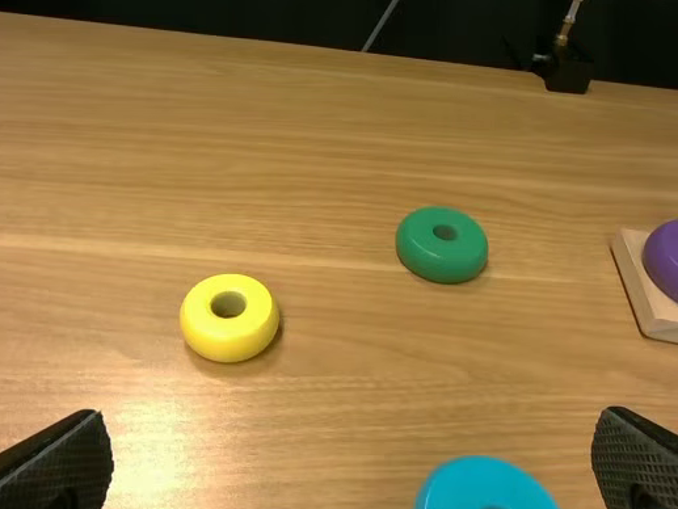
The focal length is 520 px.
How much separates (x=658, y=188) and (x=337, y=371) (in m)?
0.34

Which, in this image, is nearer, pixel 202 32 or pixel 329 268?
pixel 329 268

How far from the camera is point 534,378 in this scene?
0.27m

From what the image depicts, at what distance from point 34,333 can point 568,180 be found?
392 millimetres

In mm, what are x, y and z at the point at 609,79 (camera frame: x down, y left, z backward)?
(-245, -378, -711)

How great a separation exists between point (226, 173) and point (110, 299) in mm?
134

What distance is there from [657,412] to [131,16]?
2.156 ft

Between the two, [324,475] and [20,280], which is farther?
[20,280]

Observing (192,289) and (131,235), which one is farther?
(131,235)

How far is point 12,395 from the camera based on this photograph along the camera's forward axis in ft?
0.74

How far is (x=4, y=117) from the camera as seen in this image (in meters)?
0.39

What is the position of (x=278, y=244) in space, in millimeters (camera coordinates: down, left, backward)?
(-6, 37, -322)

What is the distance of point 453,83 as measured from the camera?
54.4cm

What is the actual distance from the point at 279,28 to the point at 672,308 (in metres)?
0.53

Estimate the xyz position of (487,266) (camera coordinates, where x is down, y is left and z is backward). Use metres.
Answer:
(0.008, -0.095, -0.327)

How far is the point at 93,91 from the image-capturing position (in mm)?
441

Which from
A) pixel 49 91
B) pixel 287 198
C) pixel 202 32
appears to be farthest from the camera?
pixel 202 32

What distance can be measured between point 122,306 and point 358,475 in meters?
0.15

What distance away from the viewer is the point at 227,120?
43.1 cm

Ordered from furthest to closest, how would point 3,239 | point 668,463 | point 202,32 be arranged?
1. point 202,32
2. point 3,239
3. point 668,463

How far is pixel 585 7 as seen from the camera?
2.160ft

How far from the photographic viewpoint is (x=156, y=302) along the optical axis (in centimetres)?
27.5

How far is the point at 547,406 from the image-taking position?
0.830ft
